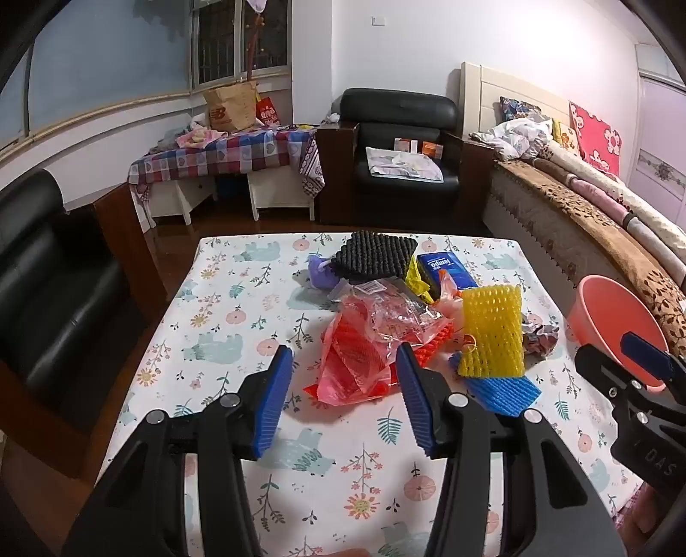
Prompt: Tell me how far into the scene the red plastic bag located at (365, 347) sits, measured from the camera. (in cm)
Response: I'd say 19.4 centimeters.

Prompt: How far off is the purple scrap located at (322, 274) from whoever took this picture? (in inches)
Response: The depth is 11.7 inches.

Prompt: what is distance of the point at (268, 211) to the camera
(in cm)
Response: I'd estimate 159.2 centimeters.

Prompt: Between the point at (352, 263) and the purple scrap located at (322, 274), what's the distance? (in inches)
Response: It's about 2.0 inches.

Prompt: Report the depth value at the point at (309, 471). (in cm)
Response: I'd say 15.2 centimeters.

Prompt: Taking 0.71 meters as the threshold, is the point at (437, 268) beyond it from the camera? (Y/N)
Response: N

